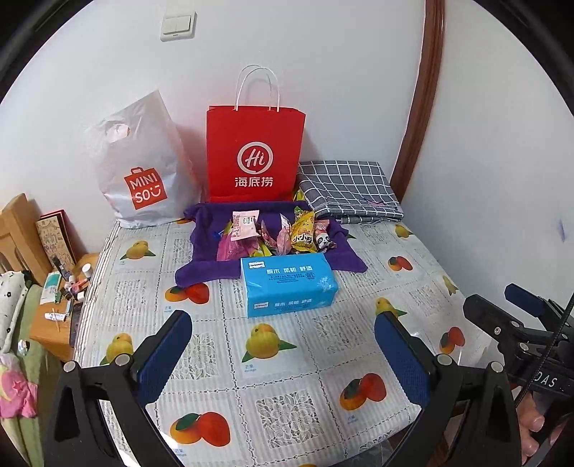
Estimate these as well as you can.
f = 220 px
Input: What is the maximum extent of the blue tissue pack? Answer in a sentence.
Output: At full length, the blue tissue pack measures close to 5.9in.
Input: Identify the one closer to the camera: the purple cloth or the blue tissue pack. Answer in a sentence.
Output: Between the purple cloth and the blue tissue pack, the one closer to the camera is the blue tissue pack.
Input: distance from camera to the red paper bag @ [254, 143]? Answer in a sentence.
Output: Along the camera's viewing axis, the red paper bag @ [254, 143] is 18.2in out.
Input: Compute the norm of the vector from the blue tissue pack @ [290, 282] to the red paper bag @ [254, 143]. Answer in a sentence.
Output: The distance separating the blue tissue pack @ [290, 282] and the red paper bag @ [254, 143] is roughly 12.8in.
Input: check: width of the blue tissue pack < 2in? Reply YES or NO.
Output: NO
